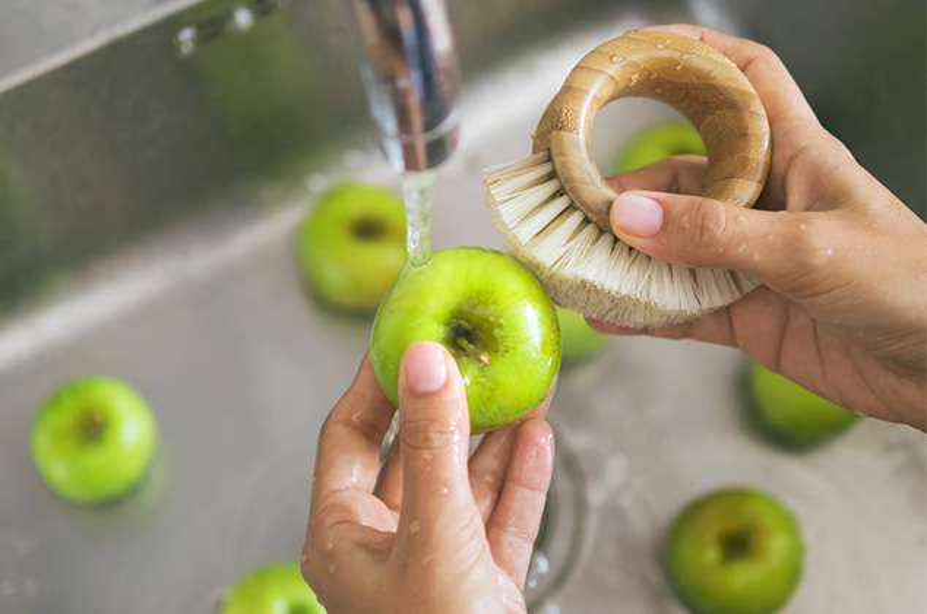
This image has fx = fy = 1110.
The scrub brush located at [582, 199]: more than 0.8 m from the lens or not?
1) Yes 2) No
2
